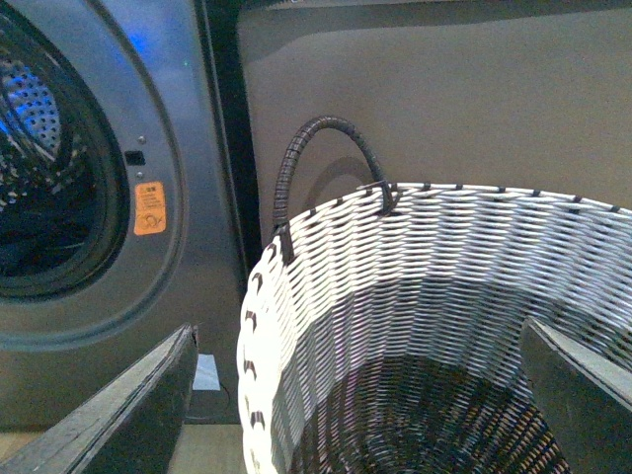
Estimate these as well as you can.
true distance the spot at pixel [411, 312] to the spot at pixel [12, 319] = 503 mm
distant one of the spot at pixel [12, 319], the spot at pixel [332, 83] = The spot at pixel [12, 319]
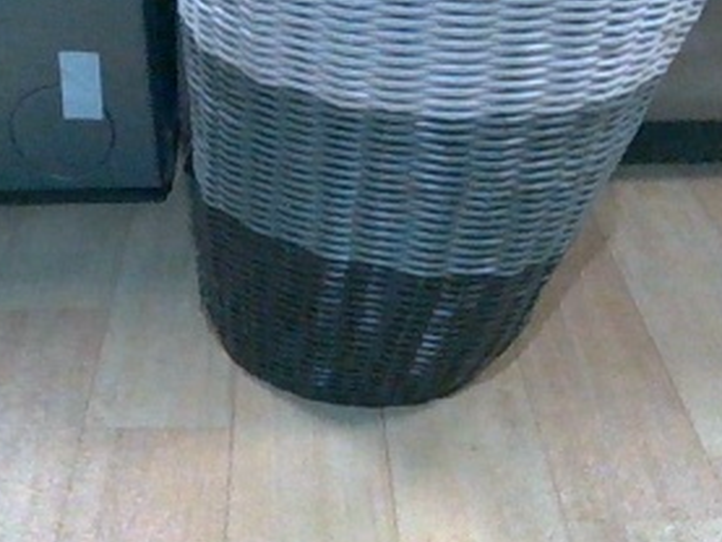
true distance the spot at pixel [454, 540] to the spot at pixel [215, 121] = 358 mm
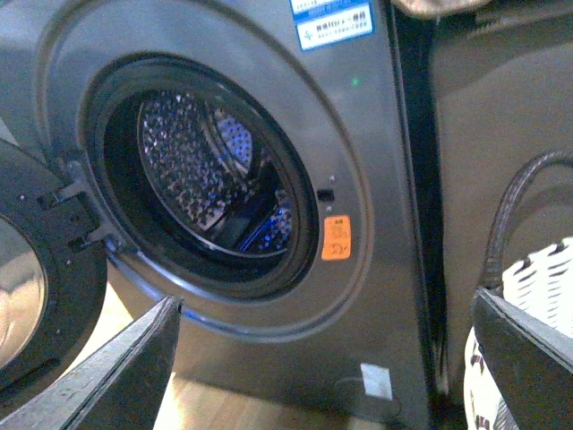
true distance the spot at pixel [386, 110] to the spot at pixel [122, 277] = 565 mm
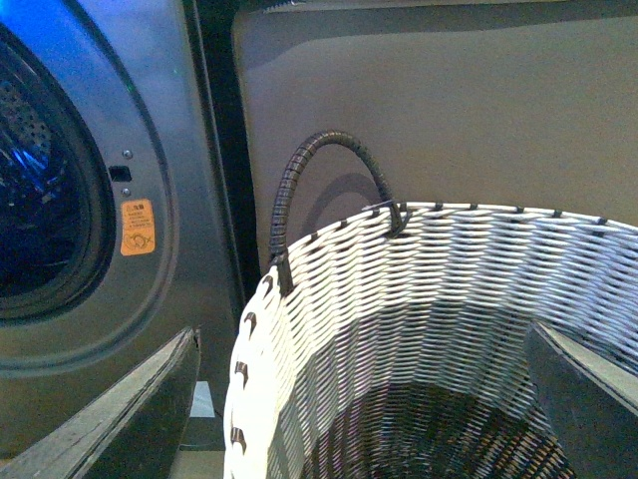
true distance the spot at pixel [145, 316] to the spot at pixel [400, 16] = 393 mm
